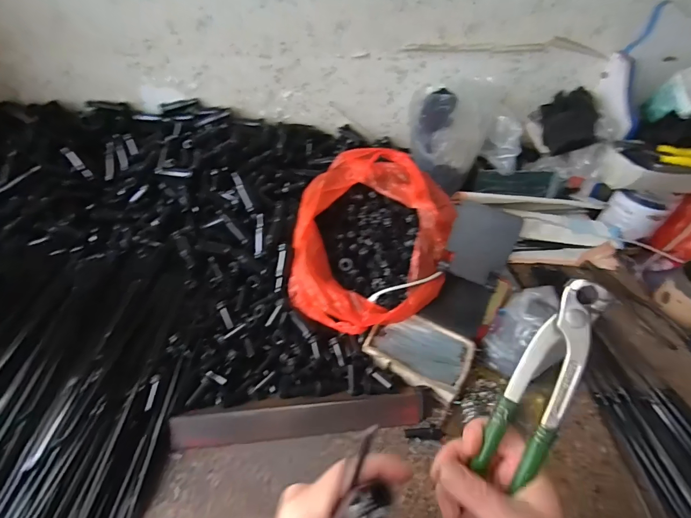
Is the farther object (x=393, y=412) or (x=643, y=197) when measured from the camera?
(x=643, y=197)

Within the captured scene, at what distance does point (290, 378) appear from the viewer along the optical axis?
0.486m

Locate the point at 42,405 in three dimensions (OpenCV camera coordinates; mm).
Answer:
(-323, 156, 414)

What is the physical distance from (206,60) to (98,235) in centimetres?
34.6

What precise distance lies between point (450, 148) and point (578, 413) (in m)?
0.440

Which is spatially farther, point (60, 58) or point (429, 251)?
point (60, 58)

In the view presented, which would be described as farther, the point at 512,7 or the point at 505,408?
the point at 512,7

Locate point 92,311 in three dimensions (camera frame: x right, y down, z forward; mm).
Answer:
(-319, 67, 489)

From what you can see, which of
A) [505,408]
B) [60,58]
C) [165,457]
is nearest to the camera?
[505,408]

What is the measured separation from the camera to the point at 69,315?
1.572 feet

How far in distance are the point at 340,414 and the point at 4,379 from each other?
0.370 meters

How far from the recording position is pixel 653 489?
0.426 meters

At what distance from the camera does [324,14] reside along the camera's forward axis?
0.634 metres

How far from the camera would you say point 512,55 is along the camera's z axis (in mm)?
703

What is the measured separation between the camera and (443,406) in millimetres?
480

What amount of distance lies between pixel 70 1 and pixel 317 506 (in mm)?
767

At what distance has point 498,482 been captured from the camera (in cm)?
26.8

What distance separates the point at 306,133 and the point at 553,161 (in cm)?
46.2

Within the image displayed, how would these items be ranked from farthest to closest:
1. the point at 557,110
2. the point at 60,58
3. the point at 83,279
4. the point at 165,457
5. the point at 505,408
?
the point at 557,110 → the point at 60,58 → the point at 83,279 → the point at 165,457 → the point at 505,408

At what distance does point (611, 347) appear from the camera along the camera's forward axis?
1.844ft

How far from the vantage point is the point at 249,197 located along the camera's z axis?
59.7 cm

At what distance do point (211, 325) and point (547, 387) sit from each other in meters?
0.445

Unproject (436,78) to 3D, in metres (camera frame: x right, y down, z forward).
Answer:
(0.177, -0.353, 0.759)
